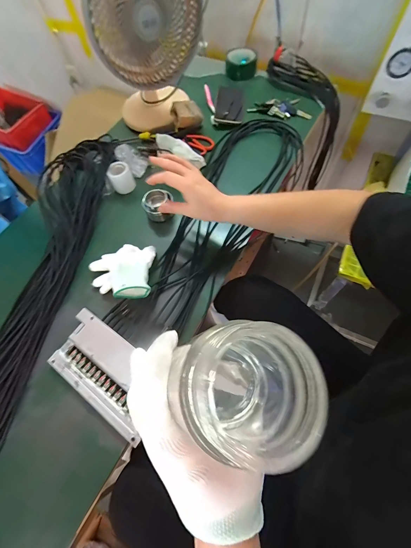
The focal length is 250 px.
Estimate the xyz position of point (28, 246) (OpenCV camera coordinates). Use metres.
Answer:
(-0.407, -0.064, 0.570)

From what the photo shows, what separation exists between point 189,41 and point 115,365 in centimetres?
70.9

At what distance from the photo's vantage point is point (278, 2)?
782 millimetres

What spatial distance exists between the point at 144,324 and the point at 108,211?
325 mm

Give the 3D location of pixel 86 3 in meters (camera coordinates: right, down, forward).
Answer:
(-0.204, -0.467, 0.427)

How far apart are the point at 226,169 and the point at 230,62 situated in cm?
41.7

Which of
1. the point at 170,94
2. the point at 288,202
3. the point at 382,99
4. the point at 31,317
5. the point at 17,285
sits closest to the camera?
the point at 288,202

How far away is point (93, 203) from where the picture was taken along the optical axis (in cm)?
55.4

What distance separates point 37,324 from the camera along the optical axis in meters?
0.441

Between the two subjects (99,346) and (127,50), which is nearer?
(99,346)

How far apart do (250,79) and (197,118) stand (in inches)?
9.38

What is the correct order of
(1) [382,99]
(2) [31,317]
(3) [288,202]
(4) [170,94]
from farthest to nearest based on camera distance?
(4) [170,94] > (1) [382,99] > (2) [31,317] > (3) [288,202]

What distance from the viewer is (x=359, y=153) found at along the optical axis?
3.322ft

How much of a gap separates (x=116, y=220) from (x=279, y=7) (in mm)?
872

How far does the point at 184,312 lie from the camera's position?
457 mm

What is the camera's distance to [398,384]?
22.7 cm

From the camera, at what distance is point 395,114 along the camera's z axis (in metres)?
0.627

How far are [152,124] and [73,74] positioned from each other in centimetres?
122.8

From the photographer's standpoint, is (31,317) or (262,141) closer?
(31,317)

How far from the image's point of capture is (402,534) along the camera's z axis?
0.512ft

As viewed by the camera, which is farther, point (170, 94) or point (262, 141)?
point (170, 94)

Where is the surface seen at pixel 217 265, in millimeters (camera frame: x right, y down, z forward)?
(25, -17, 509)

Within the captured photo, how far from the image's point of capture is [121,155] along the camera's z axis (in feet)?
2.020
